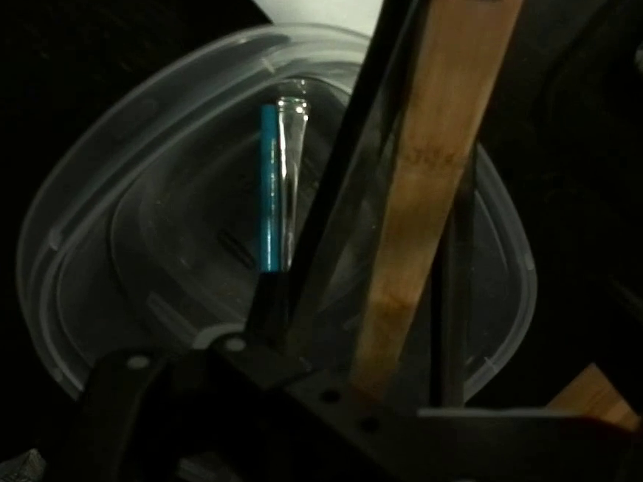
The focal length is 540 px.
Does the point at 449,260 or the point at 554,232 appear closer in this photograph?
the point at 449,260

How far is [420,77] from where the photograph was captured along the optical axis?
119mm

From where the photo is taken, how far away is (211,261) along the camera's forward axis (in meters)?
0.258

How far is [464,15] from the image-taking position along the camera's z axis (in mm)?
112

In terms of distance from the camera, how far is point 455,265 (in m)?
0.148

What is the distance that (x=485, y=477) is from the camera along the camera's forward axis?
76 millimetres

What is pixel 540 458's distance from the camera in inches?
3.38

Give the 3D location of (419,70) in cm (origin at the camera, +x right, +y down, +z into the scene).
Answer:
(2.2, -3.7, 11.8)

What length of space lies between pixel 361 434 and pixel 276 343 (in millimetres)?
52

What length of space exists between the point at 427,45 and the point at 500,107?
16.2cm

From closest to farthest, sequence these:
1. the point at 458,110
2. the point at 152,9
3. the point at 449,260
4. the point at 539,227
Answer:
the point at 458,110 → the point at 449,260 → the point at 152,9 → the point at 539,227

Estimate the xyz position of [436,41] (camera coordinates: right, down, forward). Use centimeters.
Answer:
(2.4, -4.2, 11.5)

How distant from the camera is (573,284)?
31.8cm

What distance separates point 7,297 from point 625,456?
254 millimetres

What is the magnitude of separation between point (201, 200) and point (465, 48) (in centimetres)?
15.7

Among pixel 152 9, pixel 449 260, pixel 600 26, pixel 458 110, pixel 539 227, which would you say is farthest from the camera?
pixel 539 227

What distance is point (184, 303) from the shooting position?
25.7cm

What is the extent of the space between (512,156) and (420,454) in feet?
0.746

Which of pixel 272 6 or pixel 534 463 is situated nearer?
pixel 534 463

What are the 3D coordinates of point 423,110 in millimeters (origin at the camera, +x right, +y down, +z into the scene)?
(23, -30, 122)

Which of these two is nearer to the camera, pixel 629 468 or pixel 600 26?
pixel 629 468

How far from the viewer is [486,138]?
267 mm

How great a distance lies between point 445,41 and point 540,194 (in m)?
0.196
